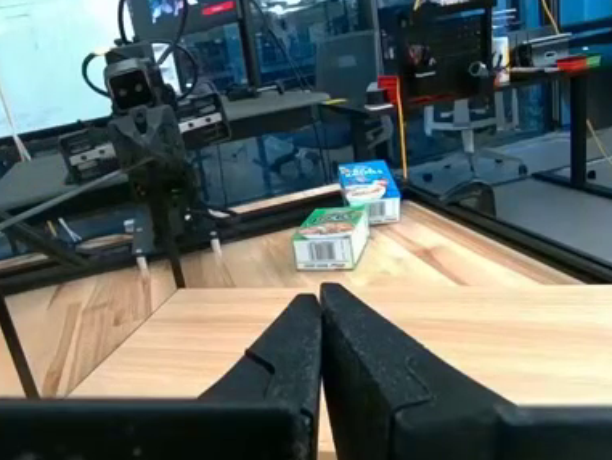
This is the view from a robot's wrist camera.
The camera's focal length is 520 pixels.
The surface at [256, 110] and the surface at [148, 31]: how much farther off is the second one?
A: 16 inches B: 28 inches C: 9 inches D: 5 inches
C: 9 inches

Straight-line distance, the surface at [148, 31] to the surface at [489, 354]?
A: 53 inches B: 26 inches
A: 53 inches

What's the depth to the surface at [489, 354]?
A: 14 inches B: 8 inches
A: 14 inches

